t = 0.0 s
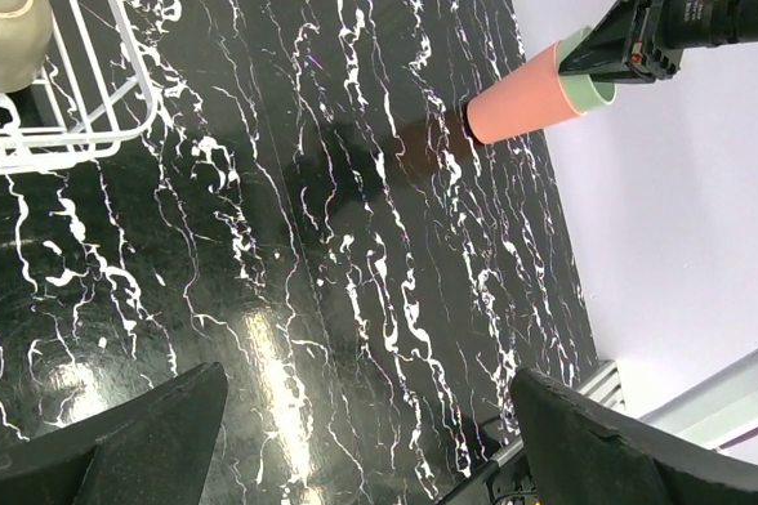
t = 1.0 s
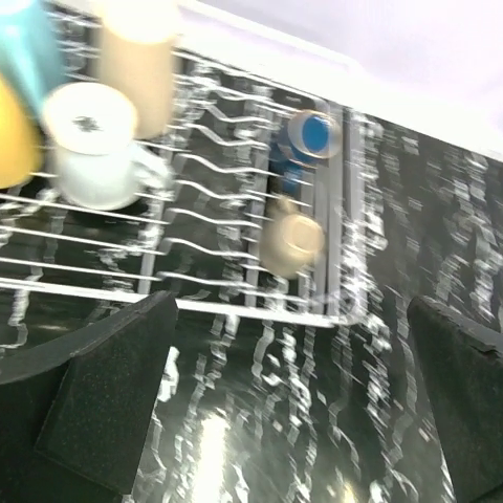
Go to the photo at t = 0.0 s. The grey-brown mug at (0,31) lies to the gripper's left.
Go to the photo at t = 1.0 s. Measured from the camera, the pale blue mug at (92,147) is 321 mm away.
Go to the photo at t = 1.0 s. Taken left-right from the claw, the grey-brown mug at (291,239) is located 6 mm left.
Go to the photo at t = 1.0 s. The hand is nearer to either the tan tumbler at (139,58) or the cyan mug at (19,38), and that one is the tan tumbler.
